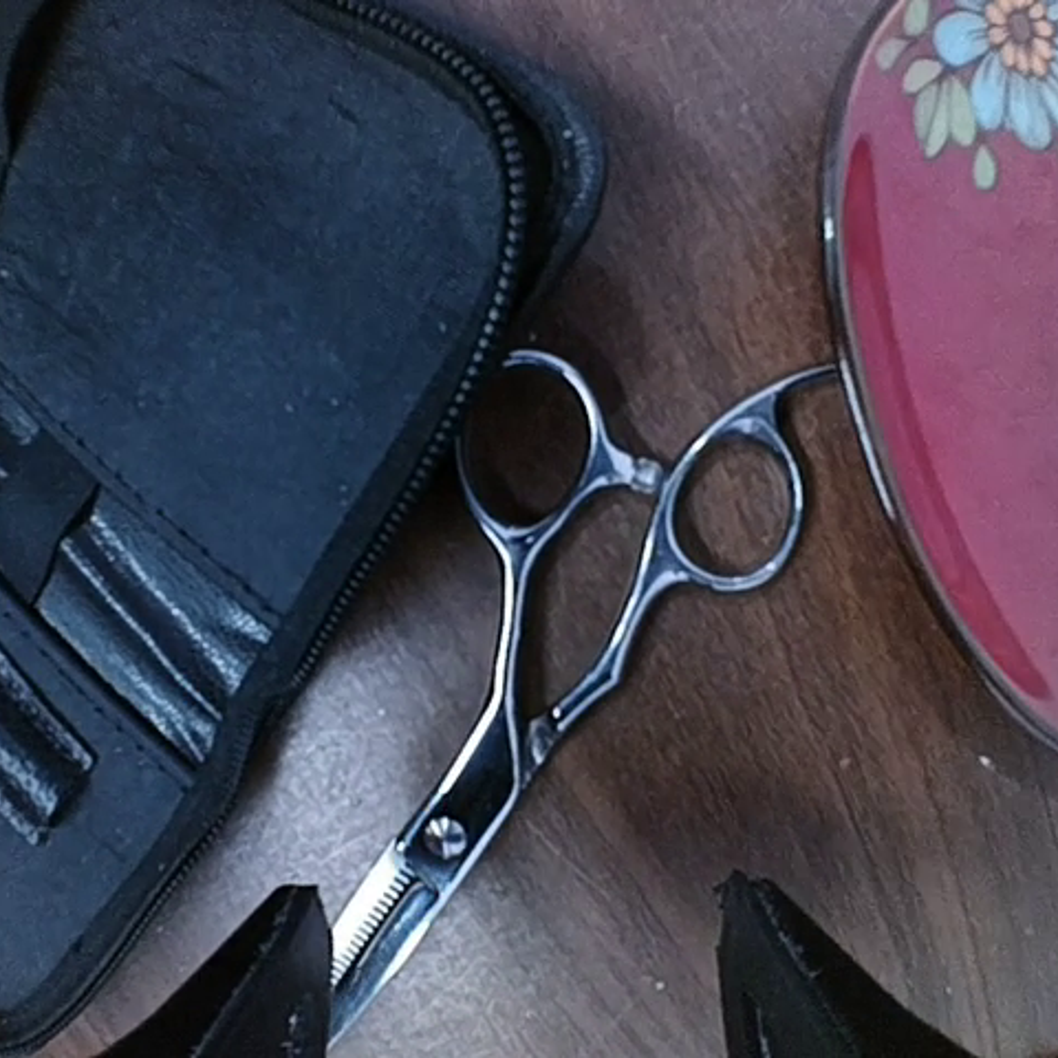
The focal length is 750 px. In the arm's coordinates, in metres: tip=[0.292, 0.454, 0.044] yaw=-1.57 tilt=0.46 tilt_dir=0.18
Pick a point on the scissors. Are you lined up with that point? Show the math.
Scissors: pixel (419, 871)
Spot straight below the gripper: (536, 855)
Gap right in the picture ≈ -0.020 m
Gap up in the picture ≈ -0.003 m
Picture right, in the arm's axes = (cos(yaw), sin(yaw)) = (cos(-1.57), sin(-1.57)) = (0.001, -1.000)
Picture up, in the arm's axes = (-sin(yaw), cos(yaw)) = (1.000, 0.001)
Move = gap right * picture right + gap up * picture up = -0.020 * (0.001, -1.000) + (-0.003) * (1.000, 0.001) = (-0.003, 0.020) m
New position = tip + move = (0.292, 0.454) + (-0.003, 0.020) = (0.289, 0.474) m
Length of the move = sqrt((-0.003)^2 + 0.020^2) = 0.02022 m
Lined up (within 0.02 m)? 0.02022 >= 0.02, so no
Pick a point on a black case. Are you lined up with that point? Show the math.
Black case: pixel (164, 276)
Spot straight below the gripper: (536, 855)
Gap right in the picture ≈ -0.053 m
Gap up in the picture ≈ 0.094 m
Picture right, in the arm's axes = (cos(yaw), sin(yaw)) = (cos(-1.57), sin(-1.57)) = (0.001, -1.000)
Picture up, in the arm's axes = (-sin(yaw), cos(yaw)) = (1.000, 0.001)
Move = gap right * picture right + gap up * picture up = -0.053 * (0.001, -1.000) + 0.094 * (1.000, 0.001) = (0.094, 0.053) m
New position = tip + move = (0.292, 0.454) + (0.094, 0.053) = (0.386, 0.507) m
Length of the move = sqrt(0.094^2 + 0.053^2) = 0.108 m
Lined up (within 0.02 m)? 0.108 >= 0.02, so no
